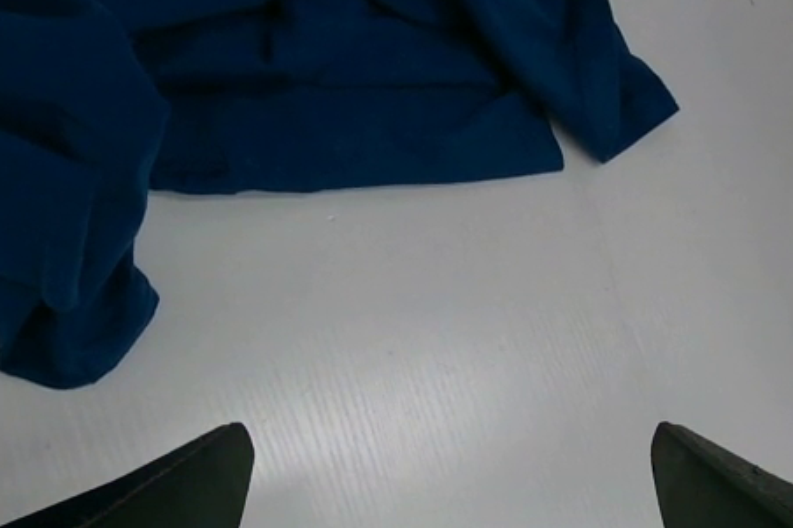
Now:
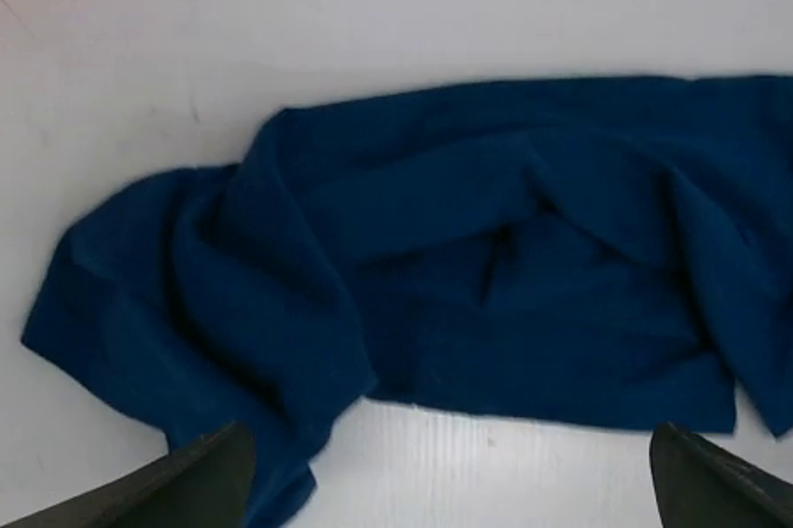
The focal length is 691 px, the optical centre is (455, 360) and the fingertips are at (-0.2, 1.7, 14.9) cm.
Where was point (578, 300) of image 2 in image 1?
[368, 57]
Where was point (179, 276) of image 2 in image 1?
out of view
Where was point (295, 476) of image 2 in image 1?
[118, 258]
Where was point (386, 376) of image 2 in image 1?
[197, 164]
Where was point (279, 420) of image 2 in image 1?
[75, 162]
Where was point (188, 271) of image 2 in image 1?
out of view
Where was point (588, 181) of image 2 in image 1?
out of view
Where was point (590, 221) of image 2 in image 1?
out of view
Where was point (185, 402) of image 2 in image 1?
out of view
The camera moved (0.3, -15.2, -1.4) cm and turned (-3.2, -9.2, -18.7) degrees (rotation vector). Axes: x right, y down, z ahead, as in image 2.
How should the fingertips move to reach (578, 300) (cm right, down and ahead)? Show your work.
Same point in image 1: (368, 57)
Lens distortion: small
Without the rotation = (368, 57) rotated by (3.2, 9.2, 18.7) degrees = (588, 15)
Parallax in y = 15 - 300 = -285 px
Pixels from centre = 15 - 360 = -345 px
Depth = (focal length × move down - pixels from centre × move ahead) / parallax = (691 × (-15.2) - (-345) × (-1.4)) / (-285) = (-10503.2 - 483) / (-285) = -10986.2 / (-285) = 38.5 cm
Right of the camera = (x - centre x) × depth / focal length = (578 - 455) × 38.5 / 691 = 6.9 cm
Down from the camera = (y - centre y) × depth / focal length = (300 - 360) × 38.5 / 691 = -3.3 cm
From the fingertips = (right, down, depth) - fingertips = (6.9, -3.3, 38.5) - (-0.2, 1.7, 14.9) = (7.1, -5.0, 23.6) cm
Would closing now pinch that exact spot? no
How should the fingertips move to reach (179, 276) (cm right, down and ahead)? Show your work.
Same point in image 1: out of view, so can't triangulate
Depth ≈ 29.0 cm
Right of the camera = (x - centre x) × depth / focal length = (179 - 455) × 29.0 / 691 = -11.6 cm
Down from the camera = (y - centre y) × depth / focal length = (276 - 360) × 29.0 / 691 = -3.5 cm
From the fingertips = (right, down, depth) - fingertips = (-11.6, -3.5, 29.0) - (-0.2, 1.7, 14.9) = (-11.4, -5.2, 14.1) cm
Would closing now pinch that exact spot? no
